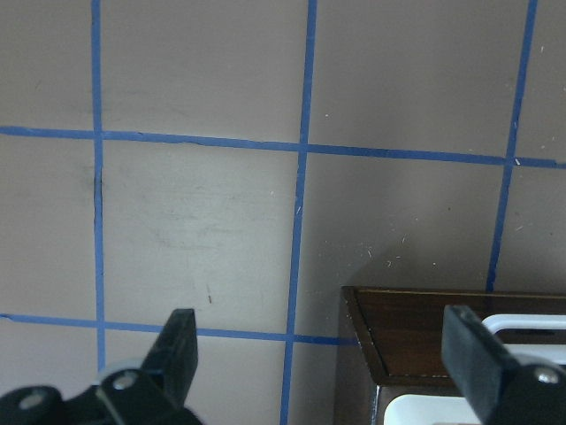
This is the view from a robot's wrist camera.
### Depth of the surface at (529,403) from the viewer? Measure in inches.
Somewhere near 3.3 in.

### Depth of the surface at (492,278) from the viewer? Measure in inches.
Somewhere near 19.7 in.

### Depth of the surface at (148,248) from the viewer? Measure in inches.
Somewhere near 19.6 in.

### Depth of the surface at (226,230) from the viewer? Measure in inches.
Somewhere near 19.5 in.

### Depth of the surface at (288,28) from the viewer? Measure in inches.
Somewhere near 18.0 in.

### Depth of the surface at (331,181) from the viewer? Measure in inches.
Somewhere near 19.0 in.

